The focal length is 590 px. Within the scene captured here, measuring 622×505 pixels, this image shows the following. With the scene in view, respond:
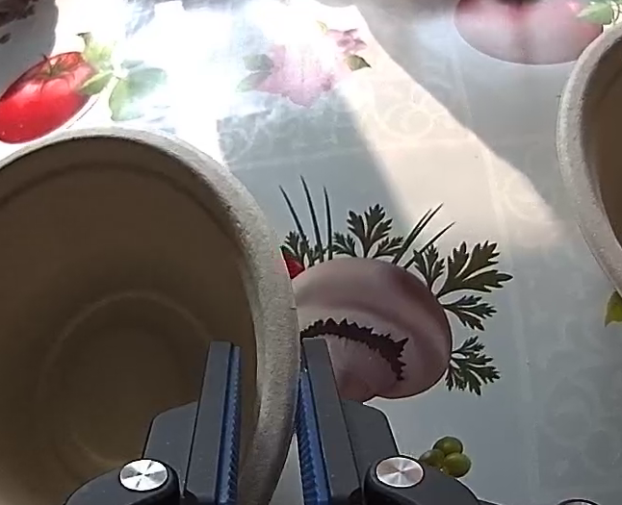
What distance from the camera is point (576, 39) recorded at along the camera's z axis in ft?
0.746

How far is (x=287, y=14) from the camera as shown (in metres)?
0.274

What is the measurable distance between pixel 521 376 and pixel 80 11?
0.322 m

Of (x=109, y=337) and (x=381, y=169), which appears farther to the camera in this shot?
(x=381, y=169)

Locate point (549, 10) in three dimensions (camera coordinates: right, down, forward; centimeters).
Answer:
(11.2, -10.8, 24.1)

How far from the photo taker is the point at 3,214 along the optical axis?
167mm

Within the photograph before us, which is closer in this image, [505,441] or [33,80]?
[505,441]

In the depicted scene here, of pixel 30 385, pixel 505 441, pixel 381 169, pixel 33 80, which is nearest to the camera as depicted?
pixel 505 441

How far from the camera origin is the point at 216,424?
3.70 inches

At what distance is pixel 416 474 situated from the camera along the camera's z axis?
3.25 inches

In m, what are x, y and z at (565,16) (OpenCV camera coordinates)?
(0.118, -0.104, 0.237)

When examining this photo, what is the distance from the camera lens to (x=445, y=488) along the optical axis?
0.080m

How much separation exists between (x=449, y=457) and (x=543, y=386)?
0.111ft

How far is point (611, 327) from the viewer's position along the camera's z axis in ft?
0.532

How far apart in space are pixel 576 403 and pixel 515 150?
0.094 m

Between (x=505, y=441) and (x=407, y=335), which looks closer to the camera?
(x=505, y=441)

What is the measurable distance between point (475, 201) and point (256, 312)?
0.102 m

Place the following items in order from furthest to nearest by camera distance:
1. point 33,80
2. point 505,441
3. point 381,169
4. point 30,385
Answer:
1. point 33,80
2. point 381,169
3. point 30,385
4. point 505,441

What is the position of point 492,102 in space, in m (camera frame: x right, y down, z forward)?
(0.071, -0.057, 0.218)

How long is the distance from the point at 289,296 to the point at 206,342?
0.174ft

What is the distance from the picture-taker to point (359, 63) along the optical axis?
245 mm

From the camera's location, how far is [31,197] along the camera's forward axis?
0.552ft

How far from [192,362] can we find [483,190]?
11.2 centimetres
